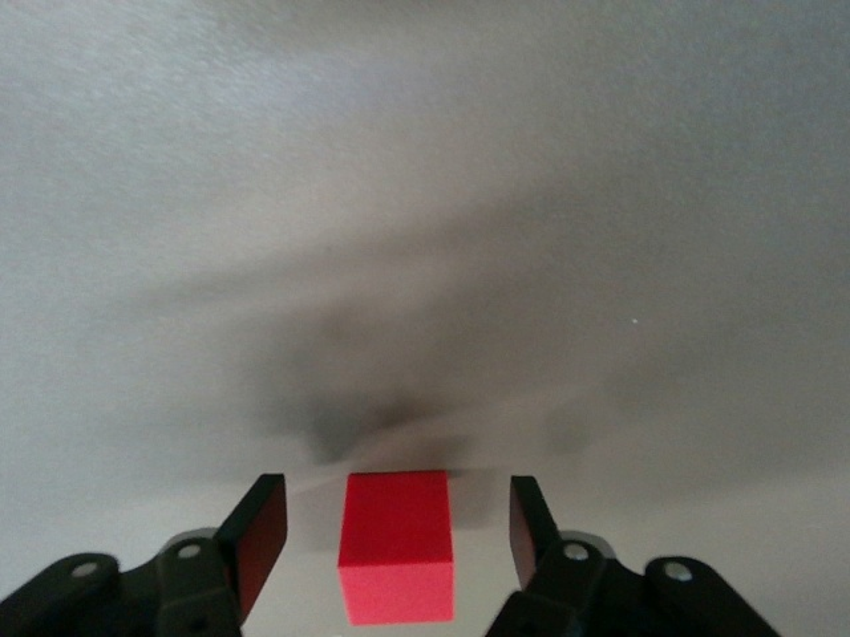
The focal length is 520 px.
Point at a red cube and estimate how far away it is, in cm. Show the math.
Location: (396, 560)
Opposite edges: (341, 550), (451, 545)
Apparent size = sqrt((451 - 341)**2 + (550 - 545)**2) = 110 px
Real size ~ 3.2 cm
Depth = focal length * real size / apparent size = 520 * 3.2 / 110 = 15.1 cm
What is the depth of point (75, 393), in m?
0.153
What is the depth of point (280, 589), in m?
0.210
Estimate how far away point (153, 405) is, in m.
0.157
